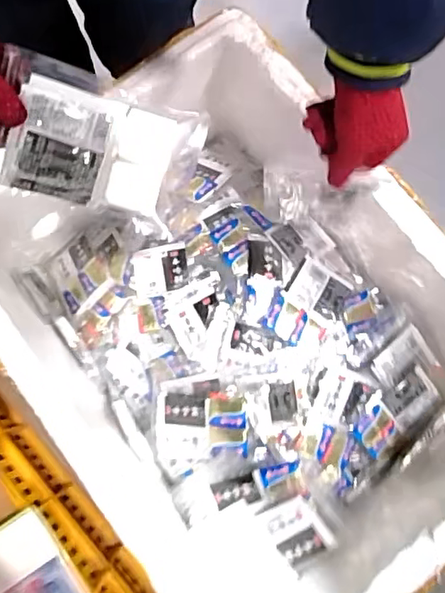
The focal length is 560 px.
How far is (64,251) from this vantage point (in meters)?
0.822

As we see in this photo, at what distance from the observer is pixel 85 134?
1.317 ft

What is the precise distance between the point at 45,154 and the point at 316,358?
441 millimetres

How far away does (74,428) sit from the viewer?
22.83 inches

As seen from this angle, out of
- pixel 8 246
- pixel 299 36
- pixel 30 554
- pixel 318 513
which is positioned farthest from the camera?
pixel 299 36

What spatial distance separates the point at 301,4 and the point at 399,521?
0.798 metres

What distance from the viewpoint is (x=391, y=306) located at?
30.18 inches

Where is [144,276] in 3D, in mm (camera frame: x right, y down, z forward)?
(-108, -29, 768)

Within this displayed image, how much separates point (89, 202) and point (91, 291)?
35.1 centimetres

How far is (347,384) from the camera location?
2.330 ft

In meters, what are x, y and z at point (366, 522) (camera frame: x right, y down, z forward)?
(0.166, 0.259, 0.674)

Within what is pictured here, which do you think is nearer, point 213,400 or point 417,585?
point 417,585

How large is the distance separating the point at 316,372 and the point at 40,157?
448mm

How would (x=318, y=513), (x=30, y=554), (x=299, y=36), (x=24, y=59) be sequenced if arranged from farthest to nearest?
(x=299, y=36), (x=318, y=513), (x=30, y=554), (x=24, y=59)

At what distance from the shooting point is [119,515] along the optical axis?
0.569m

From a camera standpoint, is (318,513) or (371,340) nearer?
(318,513)

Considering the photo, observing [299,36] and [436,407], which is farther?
[299,36]

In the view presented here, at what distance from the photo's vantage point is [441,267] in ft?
1.974

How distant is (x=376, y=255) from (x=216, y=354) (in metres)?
0.238

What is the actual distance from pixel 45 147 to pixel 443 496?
0.510 meters

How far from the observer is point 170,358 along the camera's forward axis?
0.745 meters

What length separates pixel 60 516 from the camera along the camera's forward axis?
0.631m

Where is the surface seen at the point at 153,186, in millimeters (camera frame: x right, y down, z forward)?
(-55, -87, 436)
